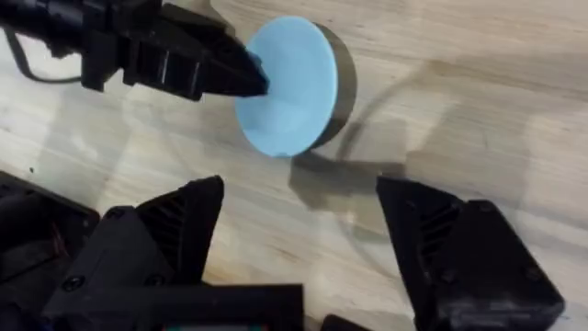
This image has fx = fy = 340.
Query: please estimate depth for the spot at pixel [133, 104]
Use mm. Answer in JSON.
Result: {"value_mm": 364}
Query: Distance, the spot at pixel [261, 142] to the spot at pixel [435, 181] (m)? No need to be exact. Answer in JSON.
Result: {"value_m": 0.15}
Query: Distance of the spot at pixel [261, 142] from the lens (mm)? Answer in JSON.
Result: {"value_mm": 312}
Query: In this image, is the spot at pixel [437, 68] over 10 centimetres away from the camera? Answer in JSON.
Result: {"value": true}
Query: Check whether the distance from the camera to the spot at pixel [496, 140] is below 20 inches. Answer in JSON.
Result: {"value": true}
